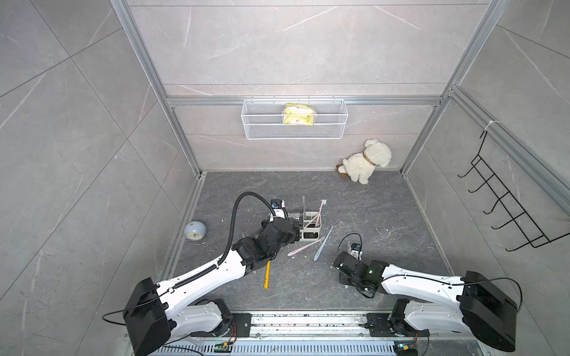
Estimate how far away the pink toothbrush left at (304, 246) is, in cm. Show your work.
Real size ≈ 17.5 cm
Endpoints: (286, 255), (322, 238)
Size in the image = √((322 − 286)² + (255 − 238)²) = 40 px
Focal length ≈ 220 px
Depth = focal length × real size / size in the image = 220 × 17.5 / 40 = 96.2 cm
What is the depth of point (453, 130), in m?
0.93
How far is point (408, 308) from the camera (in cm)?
65.2
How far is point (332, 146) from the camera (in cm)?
113.9
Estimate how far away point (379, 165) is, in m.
1.10
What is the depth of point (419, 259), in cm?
90.9
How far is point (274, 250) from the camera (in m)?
0.59
